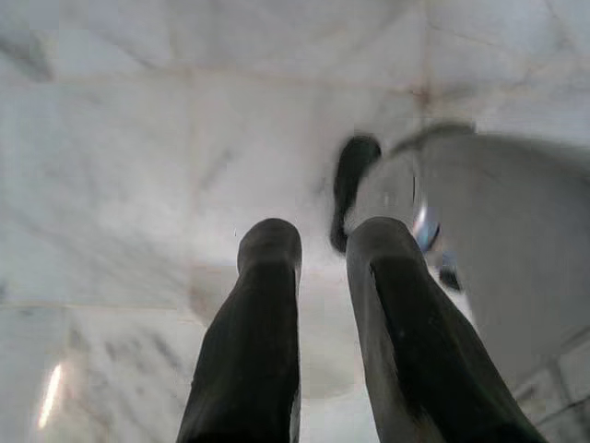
Depth of the spot at (402, 71) from the viewer?
about 564 millimetres
Which is nearer to the camera, would you say: the spot at (246, 241) or the spot at (118, 117)?
the spot at (246, 241)
Which sits further from the lens, the spot at (259, 199) or the spot at (417, 149)?
the spot at (259, 199)
How far is the spot at (88, 30) from where the picture was taken?
about 560 millimetres
I'd like the distance from the camera to the spot at (145, 197).
about 612 millimetres
What's the spatial distance between the spot at (259, 199) and the spot at (402, 71)?
about 301 millimetres
